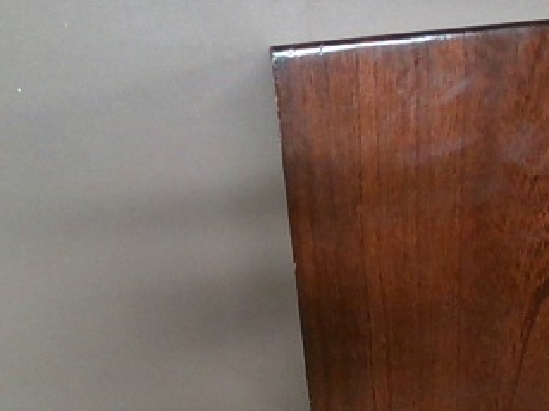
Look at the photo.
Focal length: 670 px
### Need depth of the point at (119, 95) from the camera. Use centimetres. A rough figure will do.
54 centimetres

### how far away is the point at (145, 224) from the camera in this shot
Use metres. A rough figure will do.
0.56 metres

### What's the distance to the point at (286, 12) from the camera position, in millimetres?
522 millimetres

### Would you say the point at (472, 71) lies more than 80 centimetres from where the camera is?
nope

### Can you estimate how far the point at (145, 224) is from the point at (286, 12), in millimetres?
207 millimetres

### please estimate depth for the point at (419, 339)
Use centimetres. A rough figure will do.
36 centimetres

